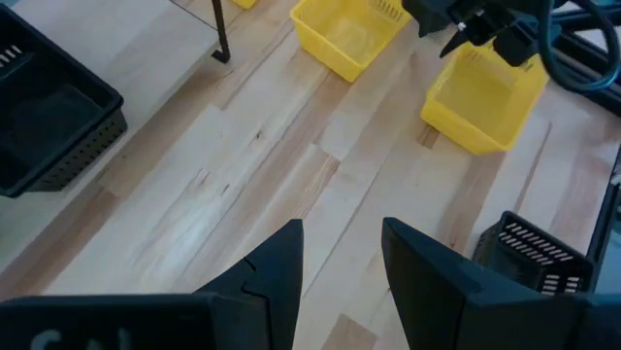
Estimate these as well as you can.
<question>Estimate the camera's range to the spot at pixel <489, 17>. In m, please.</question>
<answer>around 0.289 metres</answer>
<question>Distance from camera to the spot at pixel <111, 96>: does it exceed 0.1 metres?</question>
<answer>yep</answer>
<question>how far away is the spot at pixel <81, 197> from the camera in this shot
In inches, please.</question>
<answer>around 13.3 inches</answer>
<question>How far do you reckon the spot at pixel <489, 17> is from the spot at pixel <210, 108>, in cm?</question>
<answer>around 31.3 centimetres</answer>
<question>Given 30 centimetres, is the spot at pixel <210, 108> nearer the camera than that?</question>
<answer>nope</answer>
